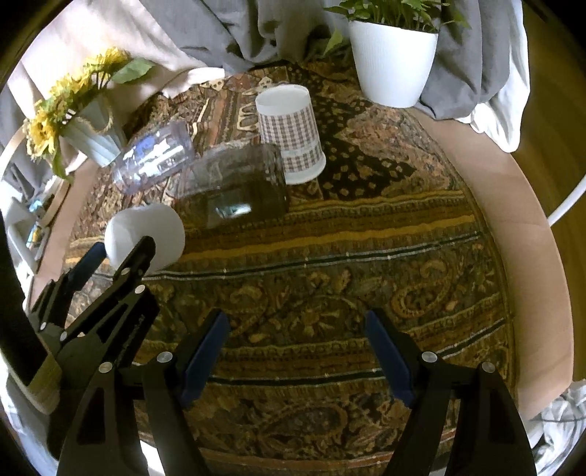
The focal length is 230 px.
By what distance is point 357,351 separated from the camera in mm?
160

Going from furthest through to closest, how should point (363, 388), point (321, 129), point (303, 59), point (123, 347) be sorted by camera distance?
point (303, 59) → point (321, 129) → point (363, 388) → point (123, 347)

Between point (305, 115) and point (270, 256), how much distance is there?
13.5cm

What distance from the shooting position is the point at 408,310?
0.548 feet

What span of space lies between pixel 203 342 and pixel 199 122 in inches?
16.18

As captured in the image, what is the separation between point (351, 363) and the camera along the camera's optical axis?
0.513 ft

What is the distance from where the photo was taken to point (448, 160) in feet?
0.764

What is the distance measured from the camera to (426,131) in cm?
26.2

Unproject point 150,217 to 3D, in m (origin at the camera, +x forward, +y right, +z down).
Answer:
(0.170, -0.129, -0.030)

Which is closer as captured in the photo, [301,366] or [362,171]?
[301,366]

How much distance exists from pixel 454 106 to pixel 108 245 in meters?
0.489

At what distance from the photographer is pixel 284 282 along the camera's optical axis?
19.3 cm

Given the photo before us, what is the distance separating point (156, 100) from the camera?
1.307 feet

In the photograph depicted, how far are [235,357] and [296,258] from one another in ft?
0.337

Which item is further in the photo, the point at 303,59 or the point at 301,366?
the point at 303,59

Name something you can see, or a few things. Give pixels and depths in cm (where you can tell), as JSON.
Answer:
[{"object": "patterned cloth", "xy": [330, 264], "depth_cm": 19.5}, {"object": "sunflowers", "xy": [73, 95]}]

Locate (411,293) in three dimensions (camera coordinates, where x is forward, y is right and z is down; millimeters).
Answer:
(173, 99, 36)

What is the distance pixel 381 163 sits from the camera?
240 millimetres
